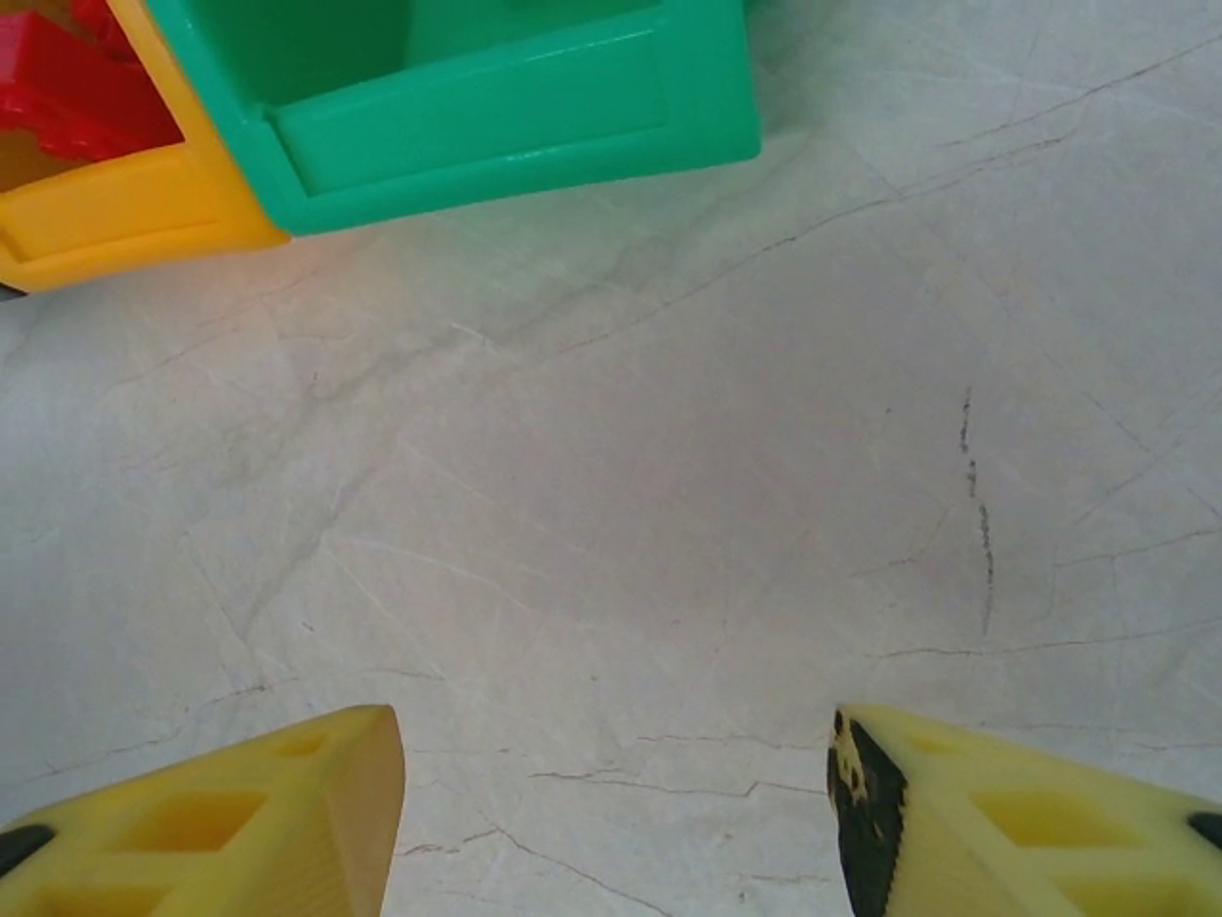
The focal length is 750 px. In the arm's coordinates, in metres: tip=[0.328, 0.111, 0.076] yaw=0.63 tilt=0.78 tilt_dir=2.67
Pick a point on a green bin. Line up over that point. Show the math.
Green bin: pixel (358, 113)
Going straight down, the gripper lands at: (746, 698)
Gap right in the image: about -0.065 m
Gap up in the image: about 0.123 m
Image right, in the arm's axes = (cos(yaw), sin(yaw)) = (cos(0.63), sin(0.63)) = (0.808, 0.589)
Image up, in the arm's axes = (-sin(yaw), cos(yaw)) = (-0.589, 0.808)
Move = gap right * image right + gap up * image up = -0.065 * (0.808, 0.589) + 0.123 * (-0.589, 0.808) = (-0.125, 0.061) m
Target = tip + move = (0.328, 0.111) + (-0.125, 0.061) = (0.203, 0.172) m
Distance to move = sqrt((-0.125)^2 + 0.061^2) = 0.139 m
Lined up before the move (within 0.02 m)? 0.139 >= 0.02, so no
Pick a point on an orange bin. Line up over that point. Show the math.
Orange bin: pixel (79, 220)
Going straight down, the gripper lands at: (746, 698)
Gap right in the image: about -0.174 m
Gap up in the image: about 0.128 m
Image right, in the arm's axes = (cos(yaw), sin(yaw)) = (cos(0.63), sin(0.63)) = (0.808, 0.589)
Image up, in the arm's axes = (-sin(yaw), cos(yaw)) = (-0.589, 0.808)
Move = gap right * image right + gap up * image up = -0.174 * (0.808, 0.589) + 0.128 * (-0.589, 0.808) = (-0.216, 0.001) m
Target = tip + move = (0.328, 0.111) + (-0.216, 0.001) = (0.112, 0.112) m
Distance to move = sqrt((-0.216)^2 + 0.001^2) = 0.216 m
Lined up before the move (within 0.02 m)? 0.216 >= 0.02, so no
